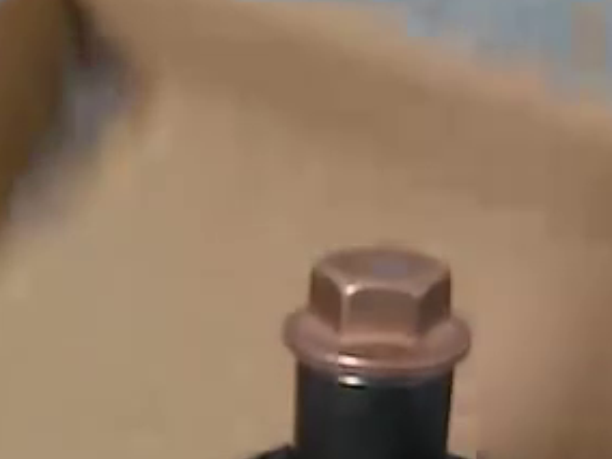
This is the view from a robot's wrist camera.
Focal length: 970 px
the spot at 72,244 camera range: 8.1 inches
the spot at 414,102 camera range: 7.5 inches
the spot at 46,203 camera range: 8.3 inches
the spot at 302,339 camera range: 4.0 inches
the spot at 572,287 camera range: 7.7 inches
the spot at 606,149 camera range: 6.8 inches
